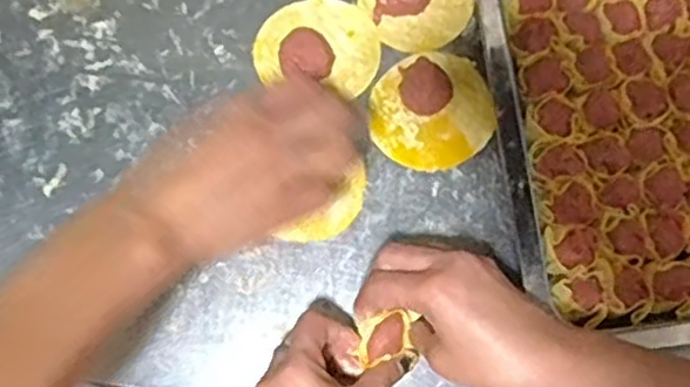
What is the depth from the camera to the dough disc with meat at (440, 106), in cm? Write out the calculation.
Edges: (368, 113), (495, 113)
Physical size across the view ≈ 8.5 cm
Size in pixels = 495 - 368 = 127 px
Focal length ≈ 780 px
Depth = focal length · physical size / size in pixels = 780 · 8.5 / 127 = 52.2 cm
